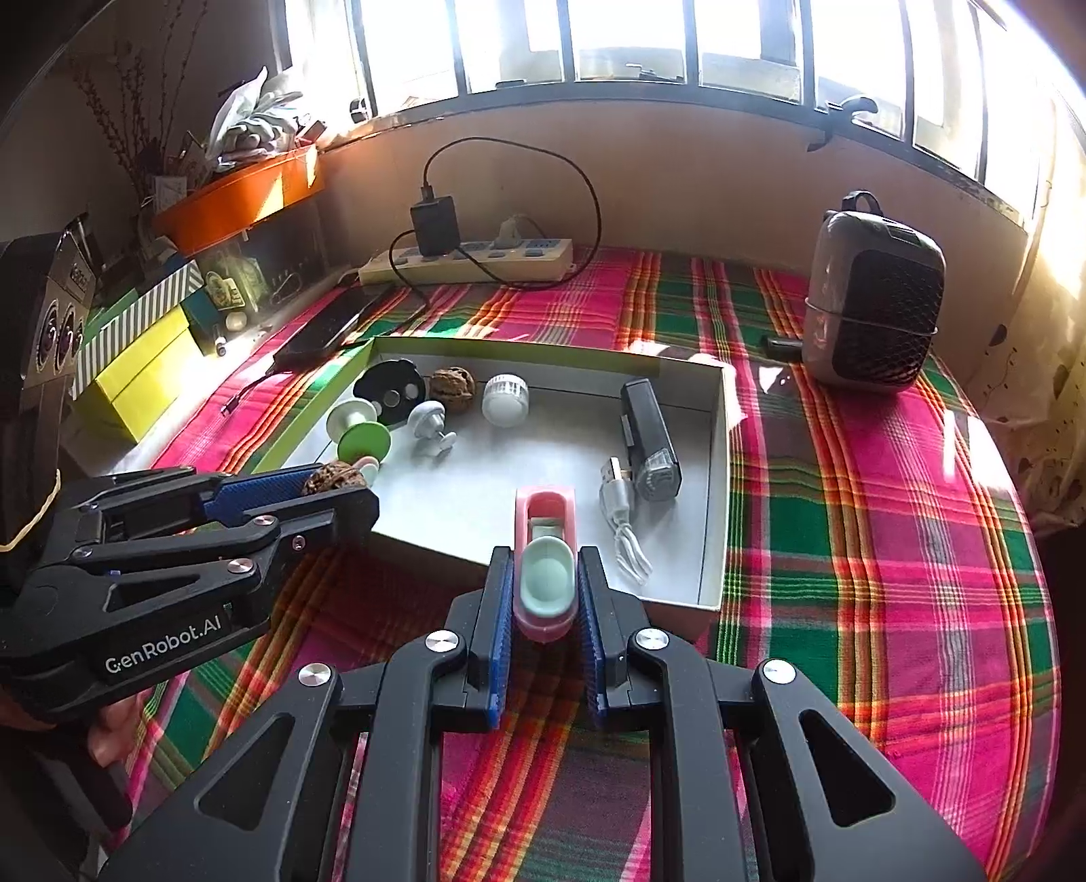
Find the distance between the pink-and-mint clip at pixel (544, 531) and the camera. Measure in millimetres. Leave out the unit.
118
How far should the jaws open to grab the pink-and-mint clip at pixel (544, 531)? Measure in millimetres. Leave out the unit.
16
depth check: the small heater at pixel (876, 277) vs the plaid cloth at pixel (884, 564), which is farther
small heater
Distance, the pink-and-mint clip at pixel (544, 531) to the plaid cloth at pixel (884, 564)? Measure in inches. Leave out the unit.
7.5
